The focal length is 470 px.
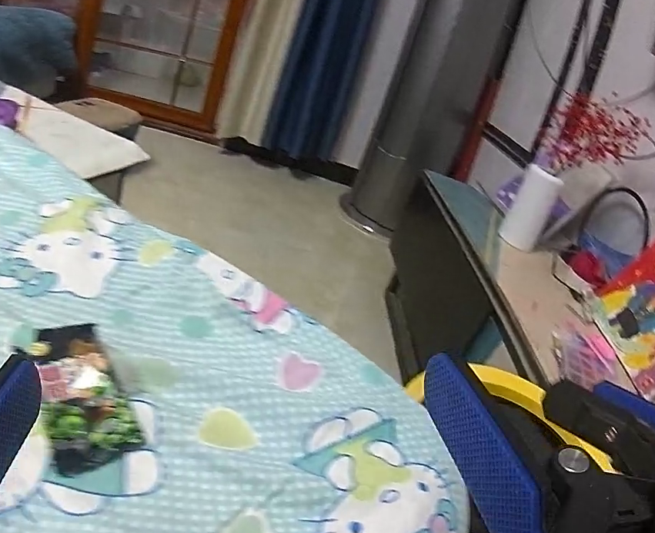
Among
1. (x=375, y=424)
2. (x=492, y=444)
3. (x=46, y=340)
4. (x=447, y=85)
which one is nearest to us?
(x=492, y=444)

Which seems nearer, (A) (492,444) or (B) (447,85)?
(A) (492,444)

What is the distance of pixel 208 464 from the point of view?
22.2cm

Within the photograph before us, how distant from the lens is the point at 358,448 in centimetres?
26.3

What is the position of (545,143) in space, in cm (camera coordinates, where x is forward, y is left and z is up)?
(147.7, -76.8, 39.7)

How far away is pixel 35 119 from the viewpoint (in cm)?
81.2

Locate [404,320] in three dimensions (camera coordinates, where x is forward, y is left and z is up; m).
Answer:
(1.374, -0.228, -0.158)

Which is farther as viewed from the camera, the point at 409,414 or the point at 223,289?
the point at 223,289

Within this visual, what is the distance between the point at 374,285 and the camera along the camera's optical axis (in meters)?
1.64

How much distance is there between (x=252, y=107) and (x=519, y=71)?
1.19 meters

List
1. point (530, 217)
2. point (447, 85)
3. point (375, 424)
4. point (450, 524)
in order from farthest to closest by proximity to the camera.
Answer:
point (447, 85) > point (530, 217) > point (375, 424) > point (450, 524)

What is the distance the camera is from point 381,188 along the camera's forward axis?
1952 millimetres

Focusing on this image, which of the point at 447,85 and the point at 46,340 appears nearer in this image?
the point at 46,340

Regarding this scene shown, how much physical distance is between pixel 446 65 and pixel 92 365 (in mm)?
1788

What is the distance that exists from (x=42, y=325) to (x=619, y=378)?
33.88 inches

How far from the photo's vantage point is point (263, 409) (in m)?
0.26

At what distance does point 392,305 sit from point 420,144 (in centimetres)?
73.7

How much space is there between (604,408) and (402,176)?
71.25 inches

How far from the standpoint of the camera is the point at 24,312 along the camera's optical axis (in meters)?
0.25

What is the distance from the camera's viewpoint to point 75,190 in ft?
1.22

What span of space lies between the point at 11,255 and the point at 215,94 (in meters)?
2.15

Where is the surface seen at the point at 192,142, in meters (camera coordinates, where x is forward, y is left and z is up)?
(2.178, 0.643, 0.605)

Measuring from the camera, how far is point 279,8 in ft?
5.95
